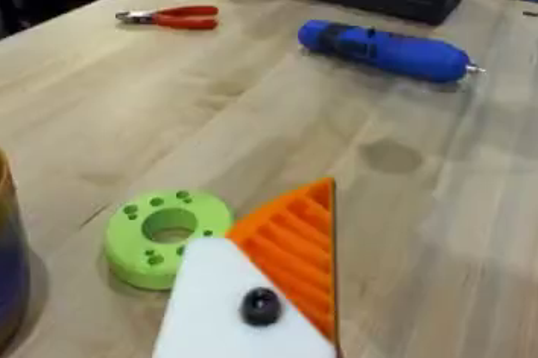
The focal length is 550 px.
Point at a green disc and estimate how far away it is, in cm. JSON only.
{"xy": [167, 217], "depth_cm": 40.3}
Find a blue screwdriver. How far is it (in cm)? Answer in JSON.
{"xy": [430, 59], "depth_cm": 61.4}
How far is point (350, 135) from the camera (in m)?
0.533
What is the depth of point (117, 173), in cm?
46.3
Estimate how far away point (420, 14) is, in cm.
78.5
